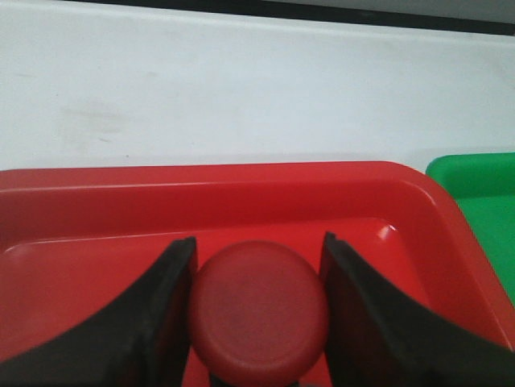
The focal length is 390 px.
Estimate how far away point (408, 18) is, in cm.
40.4
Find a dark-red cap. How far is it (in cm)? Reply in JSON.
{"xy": [258, 316], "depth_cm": 9.2}
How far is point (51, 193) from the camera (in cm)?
18.3
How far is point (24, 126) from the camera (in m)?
0.24
